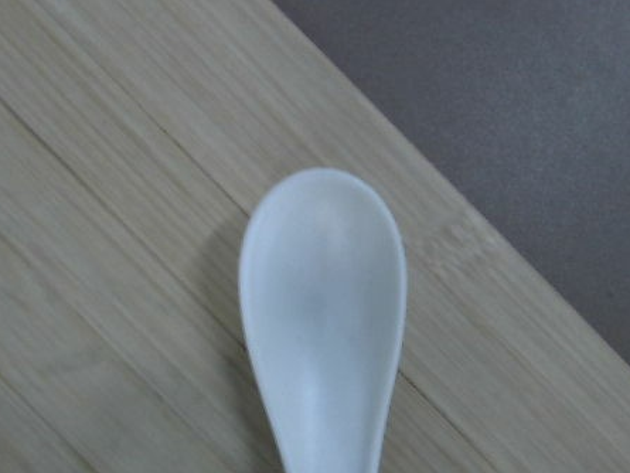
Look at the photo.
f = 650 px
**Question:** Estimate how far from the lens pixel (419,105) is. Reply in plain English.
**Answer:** Estimated at 177 mm.

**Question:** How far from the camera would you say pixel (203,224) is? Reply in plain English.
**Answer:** It's roughly 155 mm from the lens.

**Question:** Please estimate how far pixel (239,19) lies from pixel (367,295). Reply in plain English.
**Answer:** It's about 73 mm.

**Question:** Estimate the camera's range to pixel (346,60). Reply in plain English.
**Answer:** The camera is 176 mm from pixel (346,60).

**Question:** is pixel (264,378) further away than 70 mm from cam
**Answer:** yes

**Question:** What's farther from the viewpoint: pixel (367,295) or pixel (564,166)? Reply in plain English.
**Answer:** That would be pixel (564,166).

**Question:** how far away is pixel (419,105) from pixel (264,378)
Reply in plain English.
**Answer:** Just about 84 mm.

